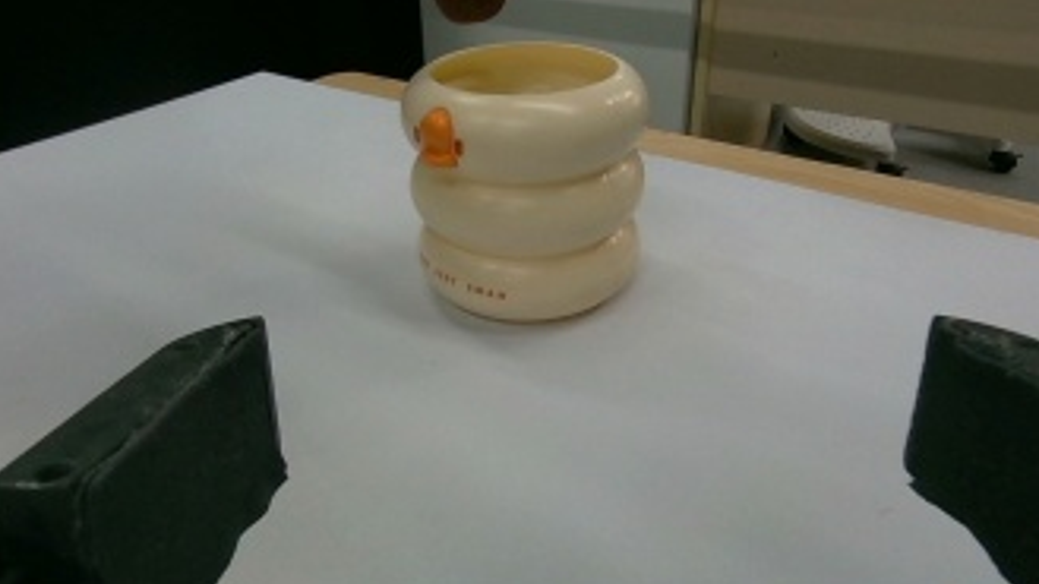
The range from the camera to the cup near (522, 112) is 24.8cm.
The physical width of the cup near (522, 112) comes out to 9.6cm.
